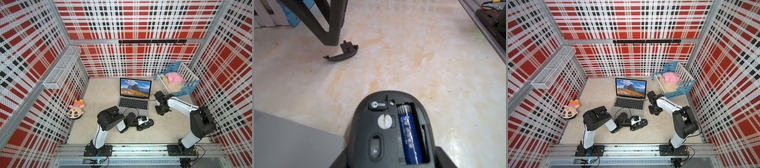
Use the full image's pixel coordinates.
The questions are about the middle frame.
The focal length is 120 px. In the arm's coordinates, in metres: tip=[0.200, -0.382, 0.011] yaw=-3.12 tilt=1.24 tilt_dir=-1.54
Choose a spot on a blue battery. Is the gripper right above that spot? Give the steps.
Blue battery: pixel (410, 138)
Going straight down, the gripper lands at: (392, 154)
Offset right in the image ≈ 0.012 m
Offset up in the image ≈ 0.003 m
Image right, in the arm's axes = (cos(yaw), sin(yaw)) = (cos(-3.12), sin(-3.12)) = (-1.000, -0.022)
Image up, in the arm's axes = (-sin(yaw), cos(yaw)) = (0.022, -1.000)
Move = offset right × image right + offset up × image up = 0.012 × (-1.000, -0.022) + 0.003 × (0.022, -1.000) = (-0.012, -0.003) m
Goal = tip + move = (0.200, -0.382) + (-0.012, -0.003) = (0.188, -0.385) m
Distance to move = √((-0.012)² + (-0.003)²) = 0.012 m
Lined up (within 0.02 m)? 0.012 < 0.02, so yes
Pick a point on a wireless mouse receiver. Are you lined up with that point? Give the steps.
Wireless mouse receiver: pixel (379, 105)
Going straight down, the gripper lands at: (392, 154)
Offset right in the image ≈ -0.009 m
Offset up in the image ≈ 0.023 m
Image right, in the arm's axes = (cos(yaw), sin(yaw)) = (cos(-3.12), sin(-3.12)) = (-1.000, -0.022)
Image up, in the arm's axes = (-sin(yaw), cos(yaw)) = (0.022, -1.000)
Move = offset right × image right + offset up × image up = -0.009 × (-1.000, -0.022) + 0.023 × (0.022, -1.000) = (0.010, -0.023) m
Goal = tip + move = (0.200, -0.382) + (0.010, -0.023) = (0.210, -0.405) m
Distance to move = √(0.010² + (-0.023)²) = 0.025 m
Lined up (within 0.02 m)? 0.025 ≥ 0.02, so no
